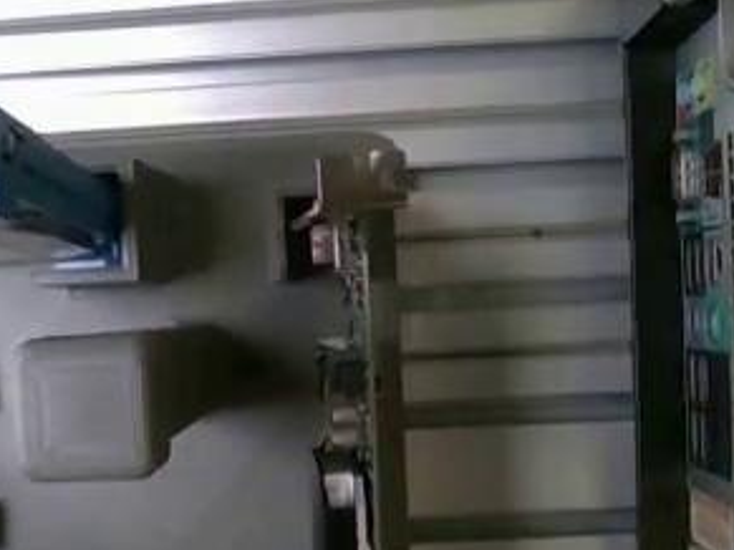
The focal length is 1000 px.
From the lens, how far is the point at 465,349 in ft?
1.12

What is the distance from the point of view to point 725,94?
0.933ft

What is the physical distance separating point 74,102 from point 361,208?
0.555 feet

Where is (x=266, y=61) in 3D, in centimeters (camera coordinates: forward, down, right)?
(34.4, -7.2, -3.5)

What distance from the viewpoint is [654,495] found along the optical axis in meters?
0.32

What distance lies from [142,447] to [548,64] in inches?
8.32

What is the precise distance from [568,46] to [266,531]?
0.19 m

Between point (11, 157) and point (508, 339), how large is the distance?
0.18 m

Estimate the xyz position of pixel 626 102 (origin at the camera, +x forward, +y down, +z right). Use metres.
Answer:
(0.325, -0.054, 0.082)

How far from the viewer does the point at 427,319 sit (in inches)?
13.45

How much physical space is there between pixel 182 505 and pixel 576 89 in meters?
0.19

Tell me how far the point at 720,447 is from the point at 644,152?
9.5cm

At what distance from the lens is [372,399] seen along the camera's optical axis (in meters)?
0.26

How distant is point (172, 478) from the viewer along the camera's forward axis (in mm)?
332

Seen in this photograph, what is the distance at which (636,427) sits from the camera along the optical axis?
32.3cm

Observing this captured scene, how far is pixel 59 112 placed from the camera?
1.130ft

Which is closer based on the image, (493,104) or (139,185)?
(139,185)

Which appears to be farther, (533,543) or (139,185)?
(533,543)

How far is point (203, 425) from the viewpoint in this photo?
0.33 m

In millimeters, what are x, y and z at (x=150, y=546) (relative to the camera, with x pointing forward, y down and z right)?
(331, 93, -75)
